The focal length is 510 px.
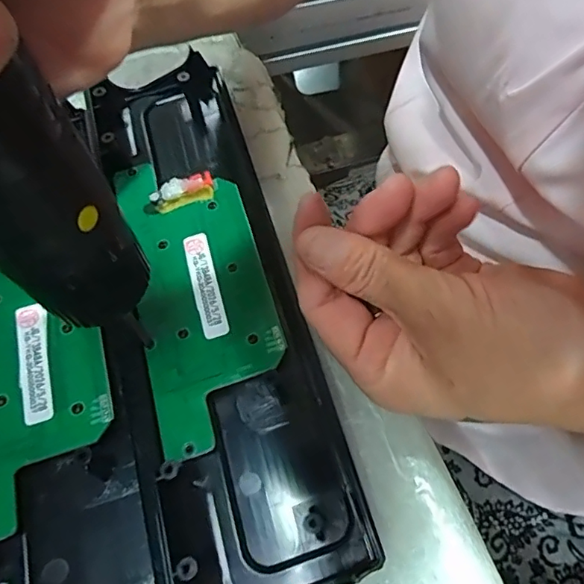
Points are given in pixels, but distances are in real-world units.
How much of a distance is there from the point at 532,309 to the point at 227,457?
12.1 cm

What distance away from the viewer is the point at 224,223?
23.1cm

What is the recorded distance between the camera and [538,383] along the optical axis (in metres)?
0.151

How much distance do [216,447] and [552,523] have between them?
253 millimetres

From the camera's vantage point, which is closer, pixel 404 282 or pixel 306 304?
pixel 404 282

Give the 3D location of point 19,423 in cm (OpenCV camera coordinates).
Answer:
(-9.9, 4.8, 19.6)

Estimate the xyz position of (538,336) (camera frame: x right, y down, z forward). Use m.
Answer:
(0.075, 0.013, 0.150)

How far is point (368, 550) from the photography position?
0.175m

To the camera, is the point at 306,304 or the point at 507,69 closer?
the point at 507,69

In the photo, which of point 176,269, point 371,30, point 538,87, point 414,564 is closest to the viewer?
point 538,87

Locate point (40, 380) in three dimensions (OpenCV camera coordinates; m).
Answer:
(-0.095, 0.033, 0.203)

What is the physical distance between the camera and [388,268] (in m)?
0.167

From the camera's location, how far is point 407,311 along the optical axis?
0.533ft

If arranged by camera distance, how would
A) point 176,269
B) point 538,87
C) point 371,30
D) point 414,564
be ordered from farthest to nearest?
1. point 371,30
2. point 176,269
3. point 414,564
4. point 538,87

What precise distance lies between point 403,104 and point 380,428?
0.729ft

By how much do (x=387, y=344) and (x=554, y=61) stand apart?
0.101 metres

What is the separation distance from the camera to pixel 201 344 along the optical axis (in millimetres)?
208

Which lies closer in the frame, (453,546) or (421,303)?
(421,303)

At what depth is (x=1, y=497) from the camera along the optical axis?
185 mm

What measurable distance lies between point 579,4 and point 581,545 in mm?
332

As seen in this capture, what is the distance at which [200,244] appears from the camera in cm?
22.7

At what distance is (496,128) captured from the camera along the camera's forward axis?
0.168 m
